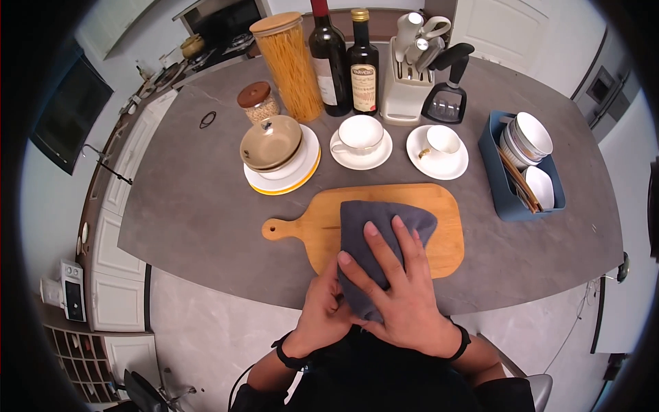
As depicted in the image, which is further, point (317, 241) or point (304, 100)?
point (304, 100)

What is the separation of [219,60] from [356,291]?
1722 millimetres

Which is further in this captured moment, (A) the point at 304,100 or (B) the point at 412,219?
(A) the point at 304,100

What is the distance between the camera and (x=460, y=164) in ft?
1.31

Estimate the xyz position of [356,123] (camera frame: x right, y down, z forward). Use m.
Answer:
(0.027, -0.173, 0.407)

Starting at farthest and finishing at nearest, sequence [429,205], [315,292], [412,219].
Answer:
1. [429,205]
2. [412,219]
3. [315,292]

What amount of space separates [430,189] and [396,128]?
0.559 ft

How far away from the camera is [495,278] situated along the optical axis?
33.6 cm

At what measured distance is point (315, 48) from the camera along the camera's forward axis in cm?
32.0

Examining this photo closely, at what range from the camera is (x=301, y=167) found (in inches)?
17.00

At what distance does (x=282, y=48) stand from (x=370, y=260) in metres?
0.39

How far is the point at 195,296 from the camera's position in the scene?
1.26 metres

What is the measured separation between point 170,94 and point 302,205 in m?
1.71

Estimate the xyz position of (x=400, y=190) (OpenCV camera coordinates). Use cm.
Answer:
(11.0, -3.7, 40.2)

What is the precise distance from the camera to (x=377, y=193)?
40.2 cm

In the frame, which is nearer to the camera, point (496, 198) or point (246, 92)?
point (496, 198)

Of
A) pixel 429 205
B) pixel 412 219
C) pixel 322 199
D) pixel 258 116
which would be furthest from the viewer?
pixel 258 116

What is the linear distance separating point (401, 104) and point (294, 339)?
48.6cm

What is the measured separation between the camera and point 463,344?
24.3cm

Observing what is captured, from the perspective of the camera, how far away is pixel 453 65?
321mm

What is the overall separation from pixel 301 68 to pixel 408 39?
9.21 inches

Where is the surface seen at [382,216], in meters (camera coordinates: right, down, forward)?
(0.045, 0.009, 0.245)

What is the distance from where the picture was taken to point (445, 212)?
370 millimetres
